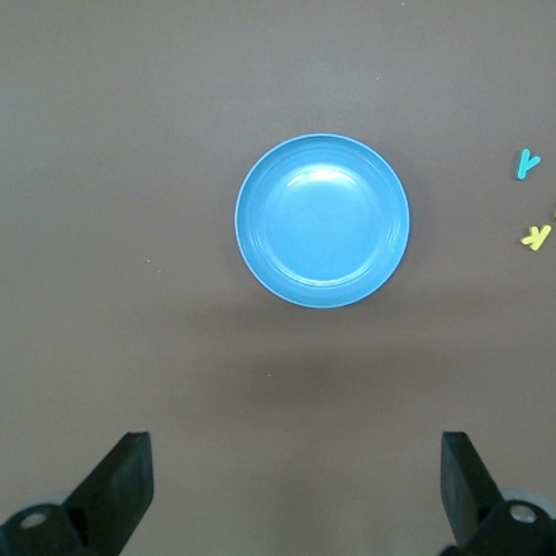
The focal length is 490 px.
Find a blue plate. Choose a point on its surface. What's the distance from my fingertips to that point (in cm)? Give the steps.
Where the fingertips would meet: at (298, 443), depth ≈ 16.4 cm
Blue plate: at (321, 207), depth ≈ 56.9 cm
Ahead = object depth - fingertip depth = 56.9 - 16.4 = 40.5 cm
Right of the fingertips ≈ 0.1 cm
Down from the fingertips ≈ -12.1 cm
Total distance = √(ahead² + right² + down²) = √(40.5² + 0.1² + (-12.1)²) = 42.3 cm
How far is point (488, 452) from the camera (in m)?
0.621
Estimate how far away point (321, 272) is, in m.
0.580
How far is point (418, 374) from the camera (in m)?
0.606
